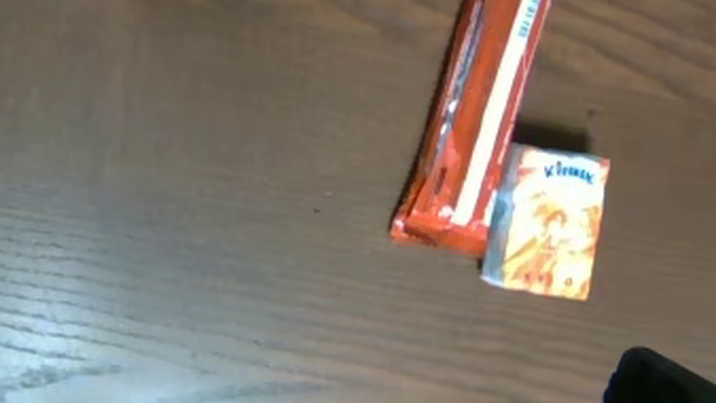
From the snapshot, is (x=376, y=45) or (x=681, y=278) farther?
(x=681, y=278)

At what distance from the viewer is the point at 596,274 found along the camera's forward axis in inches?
16.23

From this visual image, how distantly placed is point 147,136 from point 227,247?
68 mm

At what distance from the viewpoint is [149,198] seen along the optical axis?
0.326m

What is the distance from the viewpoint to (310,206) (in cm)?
35.3

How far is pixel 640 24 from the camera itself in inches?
15.76

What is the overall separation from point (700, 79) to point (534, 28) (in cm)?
12.5

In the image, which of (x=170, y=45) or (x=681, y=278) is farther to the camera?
(x=681, y=278)

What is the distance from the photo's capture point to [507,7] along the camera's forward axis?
34.9 cm

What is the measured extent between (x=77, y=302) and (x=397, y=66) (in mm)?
198

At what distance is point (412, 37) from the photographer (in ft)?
1.174

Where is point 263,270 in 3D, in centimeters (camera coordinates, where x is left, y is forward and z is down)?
(4.9, 35.0, 3.5)

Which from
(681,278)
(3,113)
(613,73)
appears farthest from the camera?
(681,278)

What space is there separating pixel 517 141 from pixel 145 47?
20.4 cm

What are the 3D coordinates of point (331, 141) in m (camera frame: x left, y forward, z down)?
(0.014, 0.352, -0.031)

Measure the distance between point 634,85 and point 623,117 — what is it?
19 millimetres

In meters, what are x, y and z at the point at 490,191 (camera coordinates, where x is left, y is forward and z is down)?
(-0.066, 0.360, -0.006)

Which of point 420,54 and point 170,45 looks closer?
point 170,45

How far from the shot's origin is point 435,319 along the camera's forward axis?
15.12 inches

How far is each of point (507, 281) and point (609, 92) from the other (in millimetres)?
125

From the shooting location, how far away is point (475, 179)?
1.172 ft

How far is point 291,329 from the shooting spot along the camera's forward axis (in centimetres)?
35.9

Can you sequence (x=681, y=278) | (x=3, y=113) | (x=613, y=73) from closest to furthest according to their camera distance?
(x=3, y=113), (x=613, y=73), (x=681, y=278)
